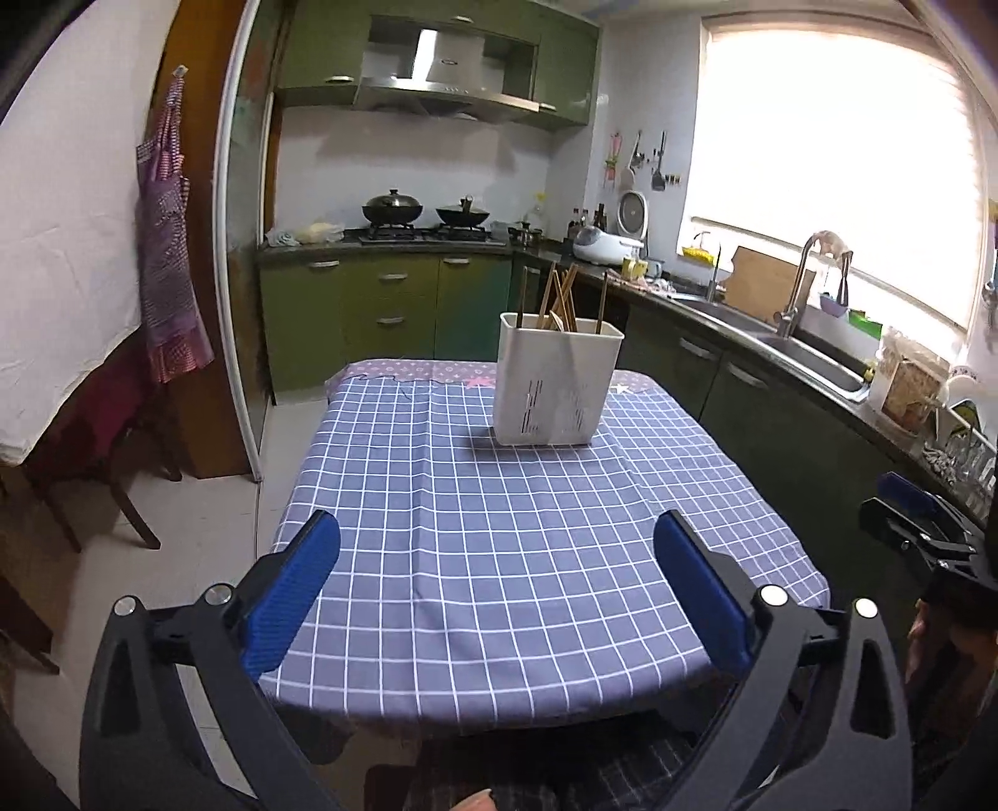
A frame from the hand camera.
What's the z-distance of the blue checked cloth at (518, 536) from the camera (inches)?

The depth is 14.2 in.

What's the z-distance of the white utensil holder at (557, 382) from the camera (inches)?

The depth is 17.8 in.

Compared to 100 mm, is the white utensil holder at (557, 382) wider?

Yes.

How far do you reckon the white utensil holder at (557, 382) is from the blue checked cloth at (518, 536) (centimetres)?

It's about 18.8 cm.

